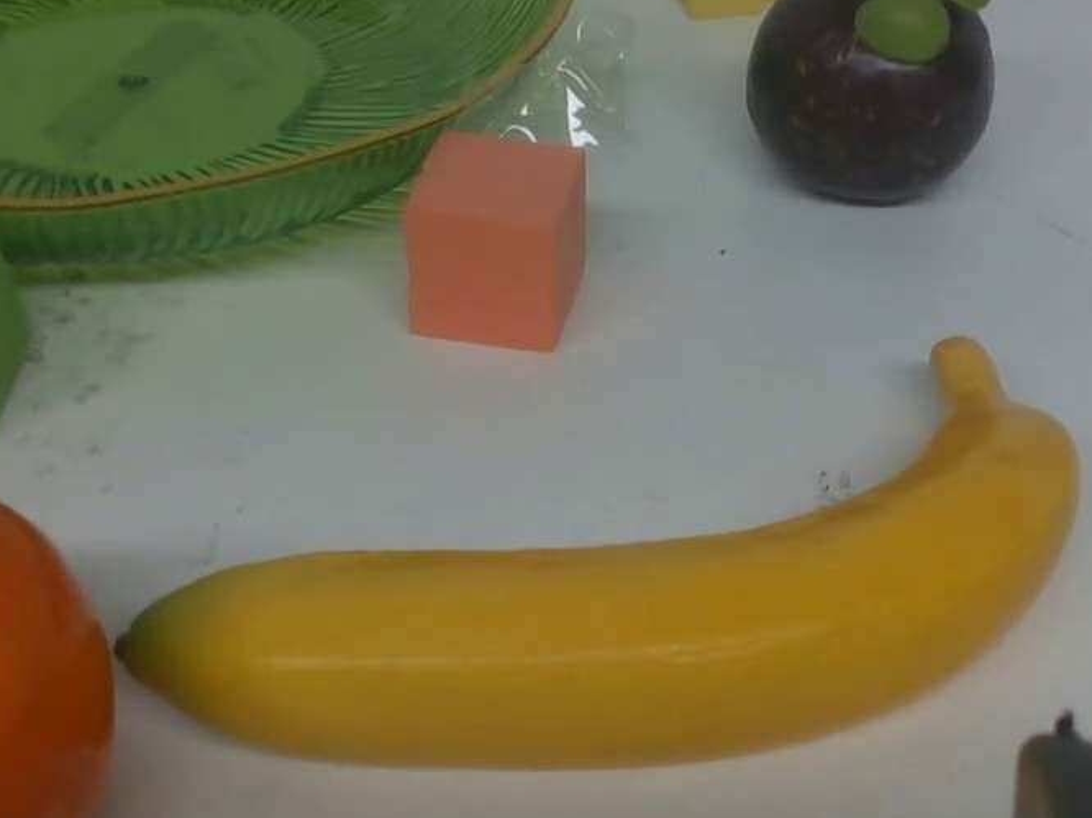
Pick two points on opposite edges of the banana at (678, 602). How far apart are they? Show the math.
Physical span: about 16.7 cm
Edge pixels: (243, 741), (1077, 475)
Apparent span = sqrt((1077 - 243)^2 + (741 - 475)^2) = 875 px
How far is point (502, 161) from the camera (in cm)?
35.0
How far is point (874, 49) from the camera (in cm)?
37.0
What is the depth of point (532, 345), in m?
0.357
